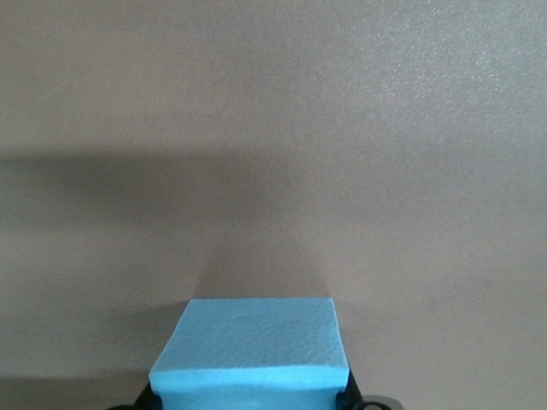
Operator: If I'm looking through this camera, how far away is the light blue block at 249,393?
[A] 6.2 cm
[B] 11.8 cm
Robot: [B] 11.8 cm
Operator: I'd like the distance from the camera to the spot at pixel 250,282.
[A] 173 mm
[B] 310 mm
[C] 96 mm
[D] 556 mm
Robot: [A] 173 mm
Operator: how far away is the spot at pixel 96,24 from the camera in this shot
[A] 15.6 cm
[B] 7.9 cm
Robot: [A] 15.6 cm
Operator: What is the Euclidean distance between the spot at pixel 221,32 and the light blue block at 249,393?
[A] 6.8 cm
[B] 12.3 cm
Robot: [B] 12.3 cm
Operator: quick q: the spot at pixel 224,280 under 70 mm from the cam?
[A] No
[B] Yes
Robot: [A] No
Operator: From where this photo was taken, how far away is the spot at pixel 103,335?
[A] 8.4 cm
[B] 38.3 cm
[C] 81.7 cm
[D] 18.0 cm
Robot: [D] 18.0 cm
